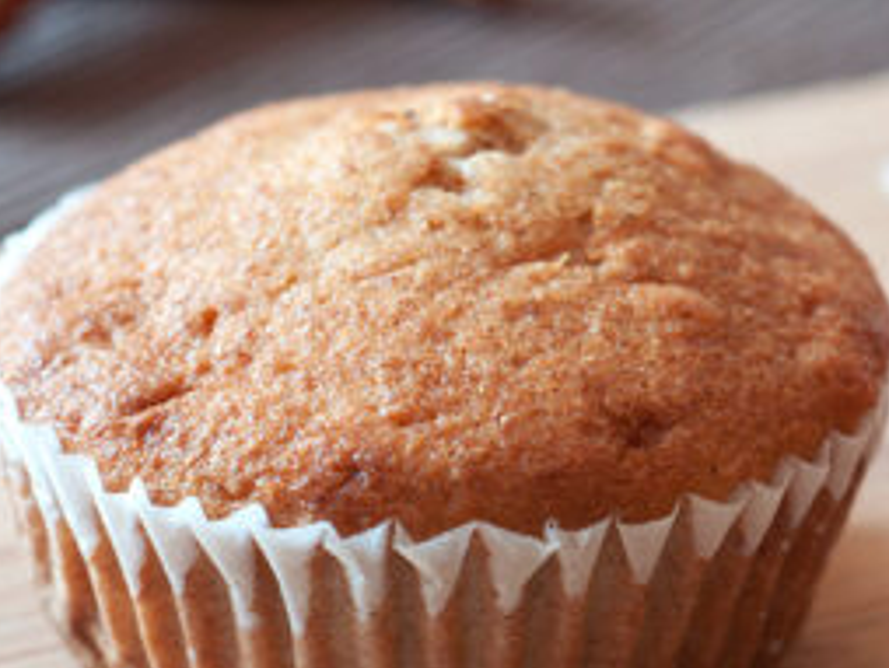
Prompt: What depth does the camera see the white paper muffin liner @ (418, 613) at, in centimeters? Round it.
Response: 28 centimeters

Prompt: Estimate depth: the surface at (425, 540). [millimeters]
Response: 270 millimeters

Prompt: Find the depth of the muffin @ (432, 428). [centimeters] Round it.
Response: 27 centimeters

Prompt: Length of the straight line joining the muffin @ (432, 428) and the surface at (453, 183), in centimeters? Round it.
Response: 3 centimeters

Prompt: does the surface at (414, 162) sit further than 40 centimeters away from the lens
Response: no

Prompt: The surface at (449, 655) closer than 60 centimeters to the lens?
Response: yes

